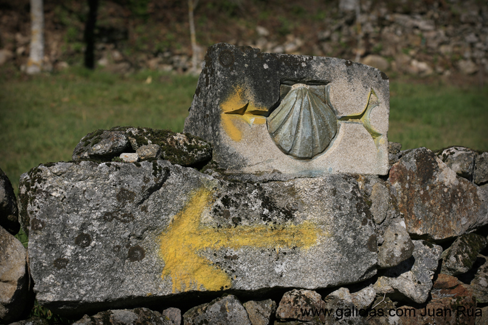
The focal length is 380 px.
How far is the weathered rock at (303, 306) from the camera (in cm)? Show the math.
Edge pixels: (277, 308), (325, 308)
True span ≈ 31.3 cm
Span in pixels = 325 - 277 = 48 px
Distance = focal length × true span / span in pixels = 380 × 31.3 / 48 = 247.8 cm
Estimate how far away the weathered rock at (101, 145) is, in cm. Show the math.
Edge pixels: (74, 148), (130, 146)
True span ≈ 38.1 cm
Span in pixels = √((130 - 74)² + (148 - 146)²) = 56 px
Distance = focal length × true span / span in pixels = 380 × 38.1 / 56 = 258.5 cm
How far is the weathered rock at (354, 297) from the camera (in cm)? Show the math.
Edge pixels: (325, 300), (376, 295)
True span ≈ 37.2 cm
Span in pixels = √((376 - 325)² + (300 - 295)²) = 51 px
Distance = focal length × true span / span in pixels = 380 × 37.2 / 51 = 277.2 cm
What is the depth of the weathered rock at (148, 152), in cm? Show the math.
Edge pixels: (136, 152), (161, 150)
True span ≈ 17.3 cm
Span in pixels = √((161 - 136)² + (152 - 150)²) = 25 px
Distance = focal length × true span / span in pixels = 380 × 17.3 / 25 = 263.0 cm
